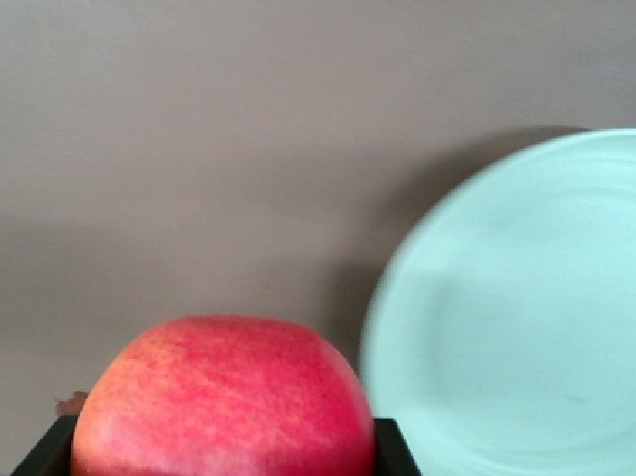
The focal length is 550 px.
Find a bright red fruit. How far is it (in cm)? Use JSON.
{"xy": [225, 448], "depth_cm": 11.5}
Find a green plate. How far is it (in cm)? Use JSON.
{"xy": [541, 337], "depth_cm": 29.3}
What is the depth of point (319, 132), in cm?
27.3
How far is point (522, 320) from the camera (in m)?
0.290
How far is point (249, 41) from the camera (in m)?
0.262
